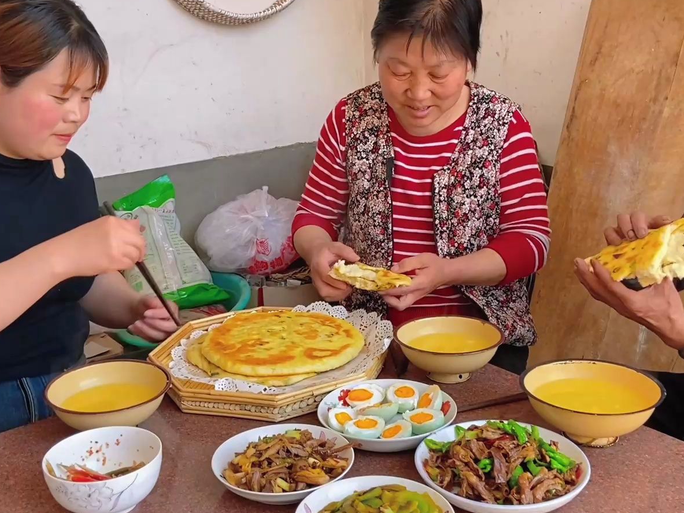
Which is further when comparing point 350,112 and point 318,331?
point 350,112

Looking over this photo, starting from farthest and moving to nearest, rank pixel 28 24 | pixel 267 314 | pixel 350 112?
pixel 350 112
pixel 267 314
pixel 28 24

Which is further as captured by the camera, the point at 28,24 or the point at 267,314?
the point at 267,314

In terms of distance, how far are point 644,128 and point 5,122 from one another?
6.62 feet

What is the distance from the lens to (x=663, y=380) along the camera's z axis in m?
2.01

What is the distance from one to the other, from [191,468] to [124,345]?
2.11 metres

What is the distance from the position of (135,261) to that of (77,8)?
1.98ft

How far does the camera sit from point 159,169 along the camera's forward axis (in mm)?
3644

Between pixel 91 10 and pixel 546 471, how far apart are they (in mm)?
2777

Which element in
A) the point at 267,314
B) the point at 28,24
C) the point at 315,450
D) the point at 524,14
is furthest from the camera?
the point at 524,14

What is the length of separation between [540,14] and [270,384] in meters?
2.31

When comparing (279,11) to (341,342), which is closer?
(341,342)

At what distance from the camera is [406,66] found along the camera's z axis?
6.71ft

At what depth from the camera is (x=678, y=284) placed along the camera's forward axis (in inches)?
80.9

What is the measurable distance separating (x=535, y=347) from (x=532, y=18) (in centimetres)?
132

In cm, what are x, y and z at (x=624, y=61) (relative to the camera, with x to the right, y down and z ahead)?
(98, -67, 286)

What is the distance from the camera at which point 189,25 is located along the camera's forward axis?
360 cm

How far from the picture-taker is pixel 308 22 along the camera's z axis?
3.97m

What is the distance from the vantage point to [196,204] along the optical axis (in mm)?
3777

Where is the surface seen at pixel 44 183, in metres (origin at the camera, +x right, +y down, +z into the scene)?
(-0.69, -0.17, 1.92)

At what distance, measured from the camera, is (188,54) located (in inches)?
142

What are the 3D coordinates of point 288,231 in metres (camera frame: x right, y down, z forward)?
(-0.23, -0.11, 3.67)

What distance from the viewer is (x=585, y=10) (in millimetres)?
3145
